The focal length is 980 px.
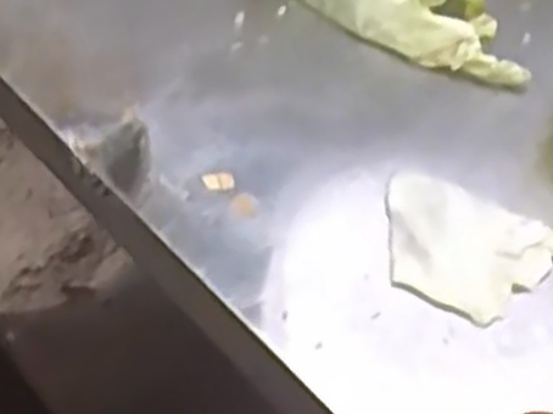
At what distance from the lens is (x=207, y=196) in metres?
0.341

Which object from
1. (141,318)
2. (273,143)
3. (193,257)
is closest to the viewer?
(193,257)

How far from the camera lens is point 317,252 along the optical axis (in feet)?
1.074

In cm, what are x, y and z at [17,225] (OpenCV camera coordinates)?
(-29.8, 2.3, 110.8)

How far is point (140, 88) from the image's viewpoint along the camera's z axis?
37.2cm

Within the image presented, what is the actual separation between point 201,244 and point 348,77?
10.5cm

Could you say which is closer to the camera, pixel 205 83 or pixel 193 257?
pixel 193 257

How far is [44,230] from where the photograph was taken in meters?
1.094

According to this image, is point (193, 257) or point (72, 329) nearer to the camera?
point (193, 257)

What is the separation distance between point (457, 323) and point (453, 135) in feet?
0.286

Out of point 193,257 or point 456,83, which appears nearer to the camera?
point 193,257

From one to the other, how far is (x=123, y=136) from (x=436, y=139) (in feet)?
0.389

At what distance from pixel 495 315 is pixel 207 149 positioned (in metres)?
0.114

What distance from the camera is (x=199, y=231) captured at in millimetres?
333

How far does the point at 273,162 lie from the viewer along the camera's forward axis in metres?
0.355

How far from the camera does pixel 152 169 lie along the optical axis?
13.67 inches

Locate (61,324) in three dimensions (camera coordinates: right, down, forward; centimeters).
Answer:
(-22.8, 12.5, 103.0)

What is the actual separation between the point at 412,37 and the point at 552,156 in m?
0.071

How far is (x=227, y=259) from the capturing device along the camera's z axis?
1.065 ft

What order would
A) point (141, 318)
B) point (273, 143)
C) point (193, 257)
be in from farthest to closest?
point (141, 318)
point (273, 143)
point (193, 257)

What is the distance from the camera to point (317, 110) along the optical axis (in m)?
0.377

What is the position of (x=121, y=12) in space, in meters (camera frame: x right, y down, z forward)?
(-0.065, -0.081, 0.400)

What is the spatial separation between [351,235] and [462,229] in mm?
37
